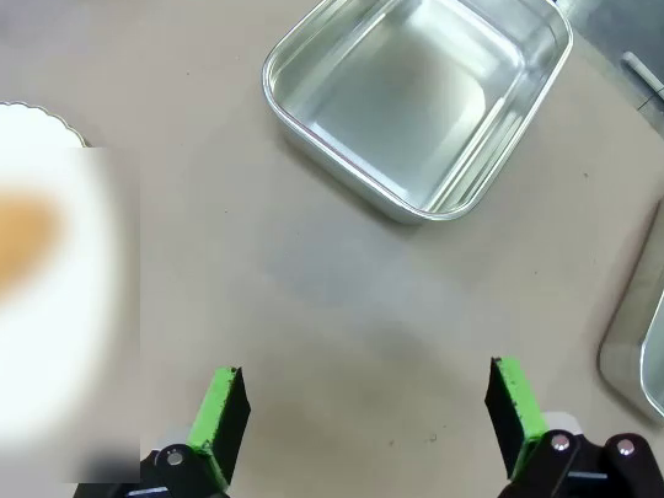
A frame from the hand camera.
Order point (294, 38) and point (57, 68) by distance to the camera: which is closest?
point (294, 38)
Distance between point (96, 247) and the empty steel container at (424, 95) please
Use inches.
approx. 8.7 inches
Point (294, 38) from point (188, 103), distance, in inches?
approx. 3.4 inches
